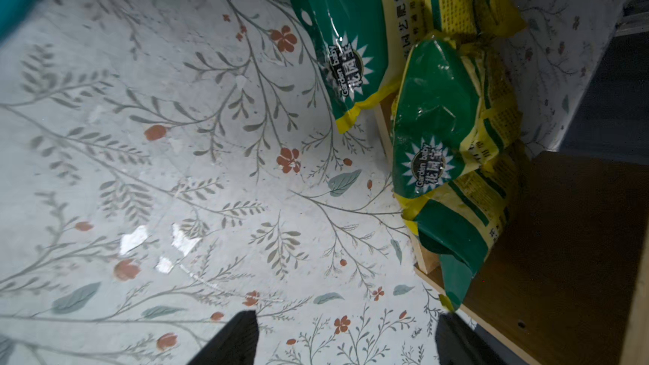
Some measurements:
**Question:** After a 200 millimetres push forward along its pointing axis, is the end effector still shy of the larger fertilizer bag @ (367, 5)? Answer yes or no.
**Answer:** no

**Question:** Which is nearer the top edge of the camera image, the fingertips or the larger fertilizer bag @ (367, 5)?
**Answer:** the larger fertilizer bag @ (367, 5)

